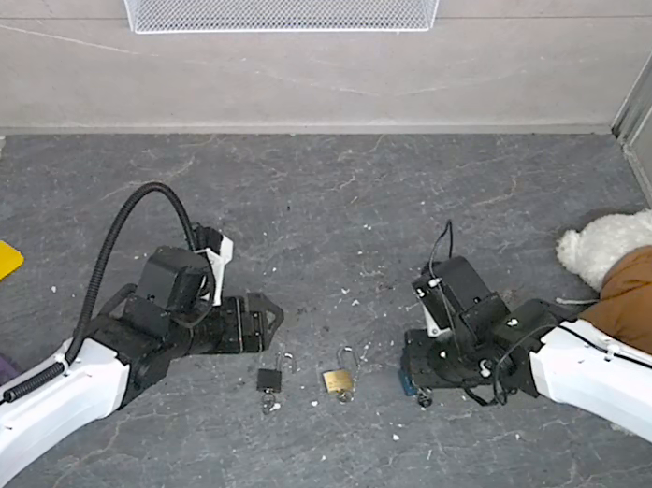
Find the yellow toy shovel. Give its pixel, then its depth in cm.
(2, 258), 105.5 cm
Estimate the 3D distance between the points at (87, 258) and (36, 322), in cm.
12.3
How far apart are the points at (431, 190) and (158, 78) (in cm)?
50.7
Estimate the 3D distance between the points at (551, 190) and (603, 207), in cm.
8.6
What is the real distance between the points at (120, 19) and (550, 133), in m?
0.791
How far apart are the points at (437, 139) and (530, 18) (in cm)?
25.4
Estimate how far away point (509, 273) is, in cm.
104.4
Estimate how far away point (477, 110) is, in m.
1.248
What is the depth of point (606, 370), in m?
0.549
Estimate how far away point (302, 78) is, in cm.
117.9
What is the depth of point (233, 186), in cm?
115.9
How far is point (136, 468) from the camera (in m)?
0.857
